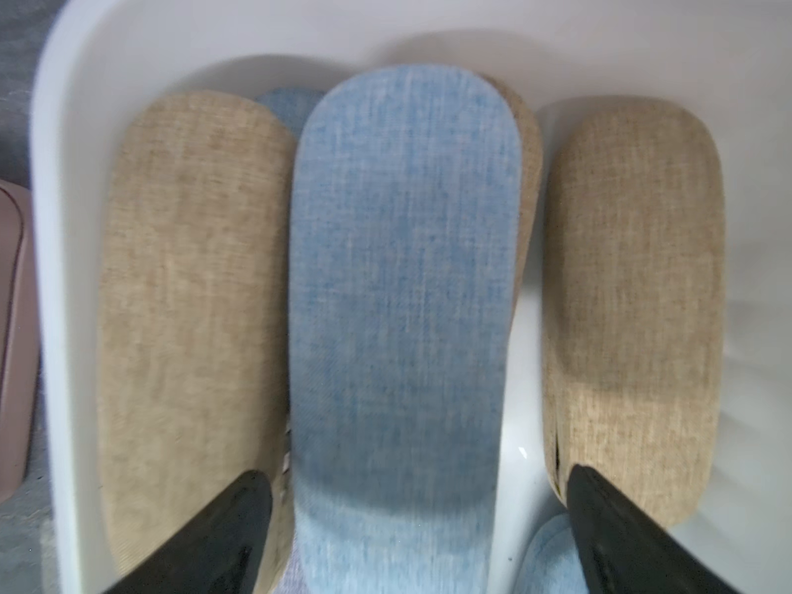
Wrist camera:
Query: What's the vertical misalignment between the gripper heading and the blue case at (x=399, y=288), seen in the wrist cam? Don't use digits.
Result: up by five centimetres
